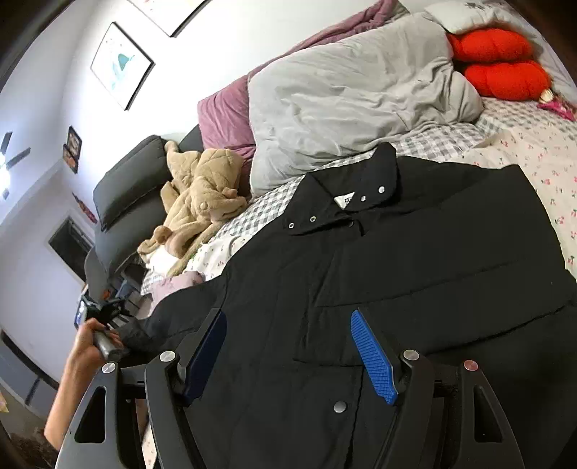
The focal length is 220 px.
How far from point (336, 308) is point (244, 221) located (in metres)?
0.428

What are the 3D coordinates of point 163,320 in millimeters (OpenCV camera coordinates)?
(-306, 164, 461)

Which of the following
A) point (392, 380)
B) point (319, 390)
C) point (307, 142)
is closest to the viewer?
point (392, 380)

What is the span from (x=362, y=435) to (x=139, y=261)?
1448 mm

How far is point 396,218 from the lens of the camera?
29.9 centimetres

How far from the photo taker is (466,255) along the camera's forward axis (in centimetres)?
18.9

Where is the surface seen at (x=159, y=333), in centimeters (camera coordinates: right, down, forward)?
(-30.7, 19.0, 43.6)

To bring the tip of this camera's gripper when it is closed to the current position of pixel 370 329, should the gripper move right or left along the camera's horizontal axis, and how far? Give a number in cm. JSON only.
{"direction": "right", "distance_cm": 3.6}

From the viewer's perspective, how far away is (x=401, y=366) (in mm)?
68

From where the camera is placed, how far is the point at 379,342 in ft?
0.272

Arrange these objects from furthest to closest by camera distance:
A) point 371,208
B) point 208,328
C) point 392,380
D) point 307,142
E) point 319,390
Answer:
1. point 307,142
2. point 371,208
3. point 319,390
4. point 208,328
5. point 392,380

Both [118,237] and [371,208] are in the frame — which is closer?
[371,208]

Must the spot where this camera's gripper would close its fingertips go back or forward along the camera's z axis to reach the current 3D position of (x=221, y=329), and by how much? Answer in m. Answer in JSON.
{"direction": "back", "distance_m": 0.029}

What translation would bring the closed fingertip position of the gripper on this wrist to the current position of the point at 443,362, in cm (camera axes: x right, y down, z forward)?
(14.4, 6.7, 2.5)

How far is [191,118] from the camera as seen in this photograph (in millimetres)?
1062

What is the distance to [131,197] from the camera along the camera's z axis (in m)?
1.063

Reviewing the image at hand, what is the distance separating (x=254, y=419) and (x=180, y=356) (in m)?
0.232

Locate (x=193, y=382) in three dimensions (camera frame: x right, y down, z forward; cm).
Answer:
(-3.5, 4.7, 6.5)

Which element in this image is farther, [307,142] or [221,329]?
[307,142]

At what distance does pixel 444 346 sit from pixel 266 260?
1.080 ft

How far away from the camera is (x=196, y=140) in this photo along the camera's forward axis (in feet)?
3.514

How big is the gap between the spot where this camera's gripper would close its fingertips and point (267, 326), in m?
0.209

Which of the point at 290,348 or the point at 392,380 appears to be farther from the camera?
the point at 290,348

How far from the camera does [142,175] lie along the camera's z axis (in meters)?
1.066

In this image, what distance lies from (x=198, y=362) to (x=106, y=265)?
1427 mm

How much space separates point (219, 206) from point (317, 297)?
1.601ft

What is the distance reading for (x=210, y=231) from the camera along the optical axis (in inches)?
29.42
